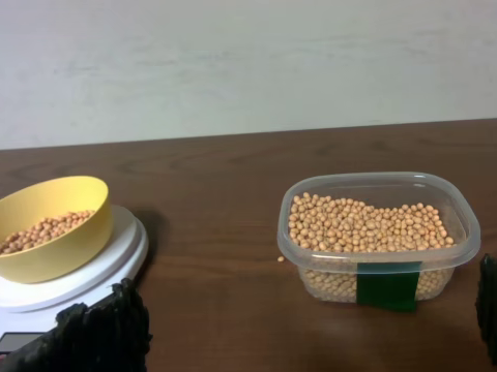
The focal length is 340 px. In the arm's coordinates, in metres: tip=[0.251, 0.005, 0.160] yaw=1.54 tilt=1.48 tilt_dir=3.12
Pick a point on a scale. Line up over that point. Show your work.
Scale: at (16, 308)
Where the gripper would land: below the picture
Error right in the picture ≈ -0.253 m
Error up in the picture ≈ 0.128 m
Picture right, in the arm's axes = (cos(yaw), sin(yaw)) = (cos(1.54), sin(1.54)) = (0.031, 1.000)
Picture up, in the arm's axes = (-sin(yaw), cos(yaw)) = (-1.000, 0.031)
Move = error right × picture right + error up × picture up = -0.253 × (0.031, 1.000) + 0.128 × (-1.000, 0.031) = (-0.136, -0.249) m
Goal = tip + move = (0.251, 0.005) + (-0.136, -0.249) = (0.115, -0.244) m
Length of the move = √((-0.136)² + (-0.249)²) = 0.284 m
Lined up to begin with (within 0.02 m)? 0.284 ≥ 0.02, so no
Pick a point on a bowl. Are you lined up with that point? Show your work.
Bowl: at (57, 196)
Where the gripper would land: below the picture
Error right in the picture ≈ -0.266 m
Error up in the picture ≈ 0.235 m
Picture right, in the arm's axes = (cos(yaw), sin(yaw)) = (cos(1.54), sin(1.54)) = (0.031, 1.000)
Picture up, in the arm's axes = (-sin(yaw), cos(yaw)) = (-1.000, 0.031)
Move = error right × picture right + error up × picture up = -0.266 × (0.031, 1.000) + 0.235 × (-1.000, 0.031) = (-0.243, -0.259) m
Goal = tip + move = (0.251, 0.005) + (-0.243, -0.259) = (0.008, -0.254) m
Length of the move = √((-0.243)² + (-0.259)²) = 0.355 m
Lined up (within 0.02 m)? 0.355 ≥ 0.02, so no
